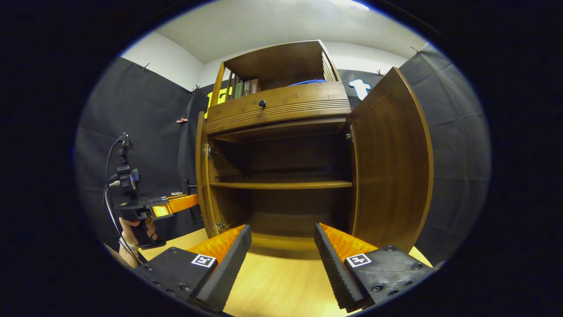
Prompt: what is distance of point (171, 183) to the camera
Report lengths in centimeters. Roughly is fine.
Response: 86 cm

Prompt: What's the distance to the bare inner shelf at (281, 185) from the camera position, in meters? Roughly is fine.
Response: 0.45 m

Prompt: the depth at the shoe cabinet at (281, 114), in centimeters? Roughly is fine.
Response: 43 cm

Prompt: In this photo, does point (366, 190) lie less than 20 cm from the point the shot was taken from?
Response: Nope

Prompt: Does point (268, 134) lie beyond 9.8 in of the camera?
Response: Yep

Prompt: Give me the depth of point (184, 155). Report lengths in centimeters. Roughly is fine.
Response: 96 cm

